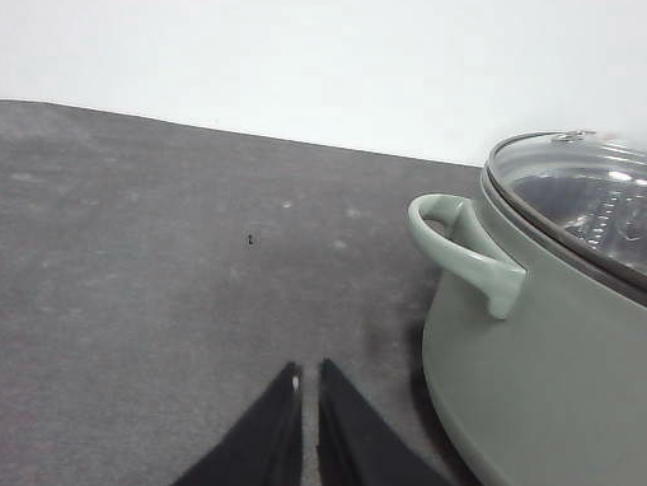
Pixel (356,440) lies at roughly 9.2 centimetres from the camera.
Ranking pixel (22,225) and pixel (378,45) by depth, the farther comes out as pixel (378,45).
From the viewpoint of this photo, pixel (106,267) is 40.8 centimetres away.
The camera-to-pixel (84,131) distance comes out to 64.9 centimetres.
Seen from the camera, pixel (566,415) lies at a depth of 22.1 centimetres.
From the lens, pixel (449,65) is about 70.3 centimetres away.
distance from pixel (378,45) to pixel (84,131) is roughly 35.3 centimetres
